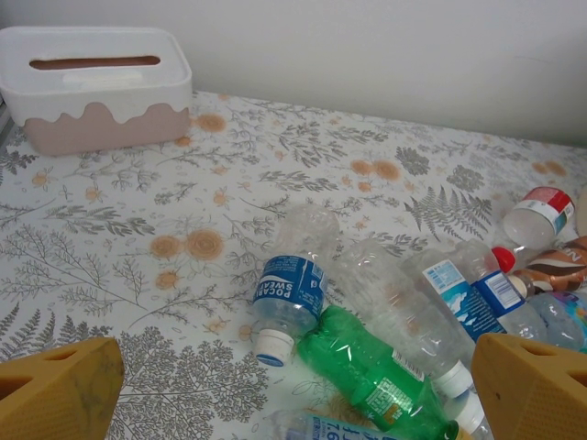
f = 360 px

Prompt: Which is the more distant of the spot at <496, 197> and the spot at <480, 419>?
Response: Probably the spot at <496, 197>.

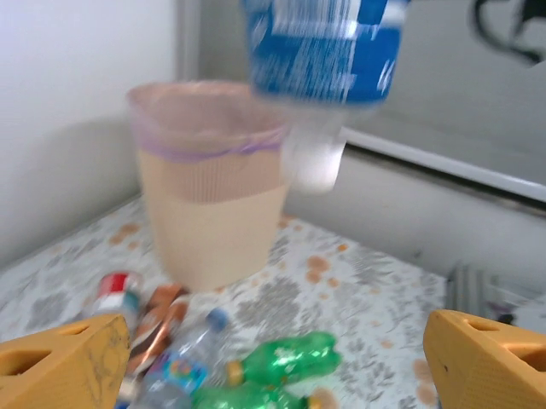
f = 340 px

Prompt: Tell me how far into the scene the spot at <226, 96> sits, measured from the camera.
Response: 63.9 cm.

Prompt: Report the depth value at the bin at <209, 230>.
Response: Approximately 50.7 cm.

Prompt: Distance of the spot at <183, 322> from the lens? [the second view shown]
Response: Estimated at 53.4 cm.

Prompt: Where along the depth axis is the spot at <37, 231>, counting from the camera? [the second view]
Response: It's roughly 65.5 cm from the lens.

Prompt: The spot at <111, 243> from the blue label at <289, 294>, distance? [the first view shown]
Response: Straight line: 19.6 cm.

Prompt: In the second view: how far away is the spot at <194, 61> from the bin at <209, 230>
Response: Close to 52.4 cm.

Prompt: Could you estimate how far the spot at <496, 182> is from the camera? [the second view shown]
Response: Roughly 68.9 cm from the viewpoint.

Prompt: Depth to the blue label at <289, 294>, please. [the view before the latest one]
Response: That's 31.0 cm.

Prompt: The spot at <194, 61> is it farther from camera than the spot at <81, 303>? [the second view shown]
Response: Yes

